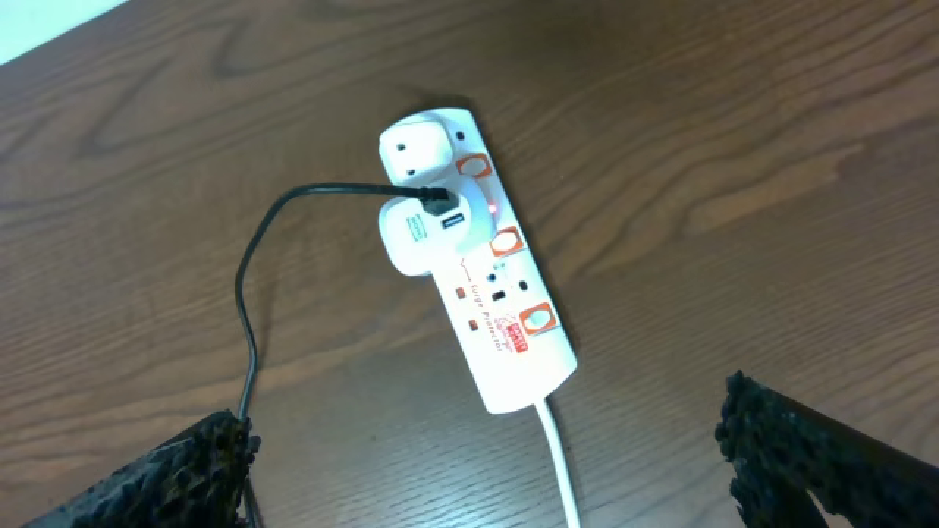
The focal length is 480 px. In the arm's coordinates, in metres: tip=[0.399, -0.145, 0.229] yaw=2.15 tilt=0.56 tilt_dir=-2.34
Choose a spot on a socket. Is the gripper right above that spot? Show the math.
Socket: at (484, 294)
Where the gripper would land: (513, 356)
Gap right in the image: about -0.018 m
Gap up in the image: about 0.040 m
Image right, in the arm's axes = (cos(yaw), sin(yaw)) = (cos(2.15), sin(2.15)) = (-0.547, 0.837)
Image up, in the arm's axes = (-sin(yaw), cos(yaw)) = (-0.837, -0.547)
Move = gap right * image right + gap up * image up = -0.018 * (-0.547, 0.837) + 0.040 * (-0.837, -0.547) = (-0.024, -0.037) m
Target = tip + move = (0.399, -0.145) + (-0.024, -0.037) = (0.375, -0.182) m
Length of the move = sqrt((-0.024)^2 + (-0.037)^2) = 0.044 m
Lined up (within 0.02 m)? 0.044 >= 0.02, so no
